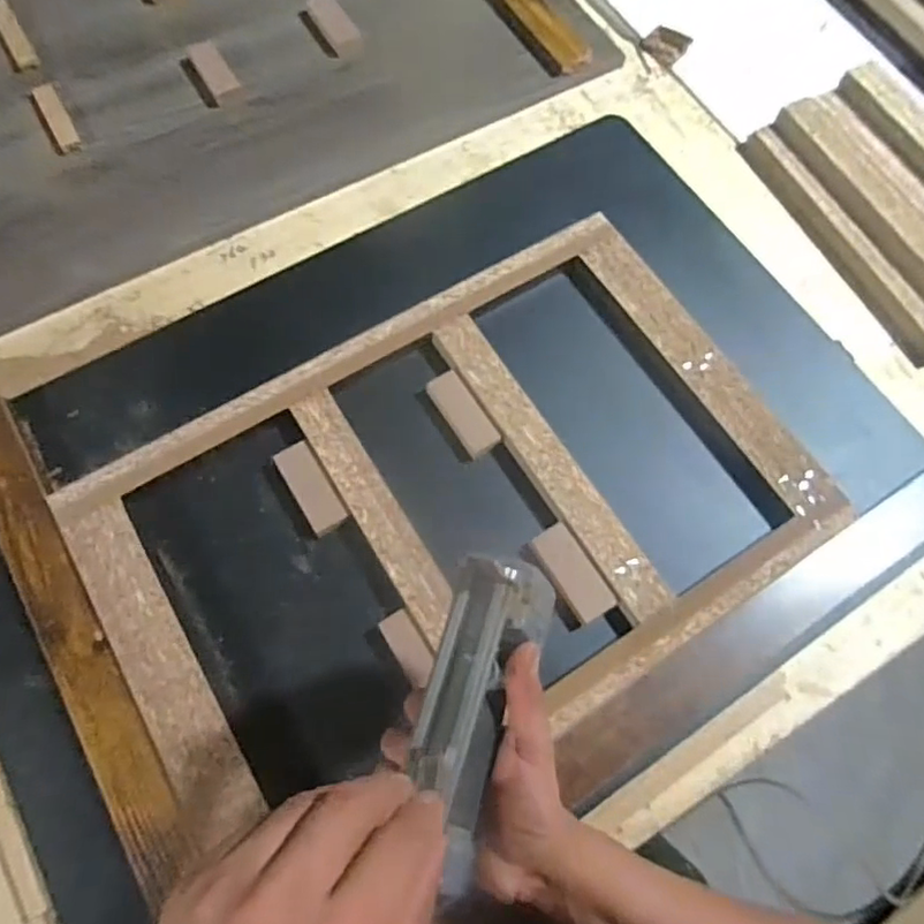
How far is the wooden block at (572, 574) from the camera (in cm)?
54.3
